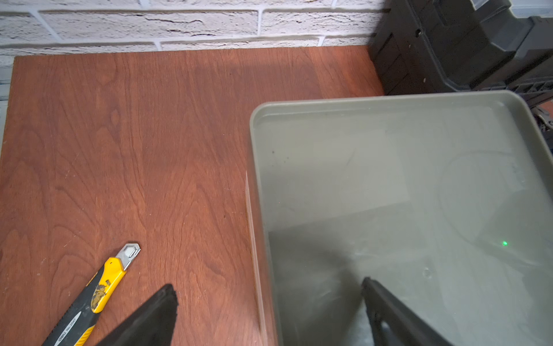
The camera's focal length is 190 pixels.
From the current fingertip position, the box at [389, 179] is reached by moving 0.07 meters right, 0.03 meters up and 0.05 meters forward.
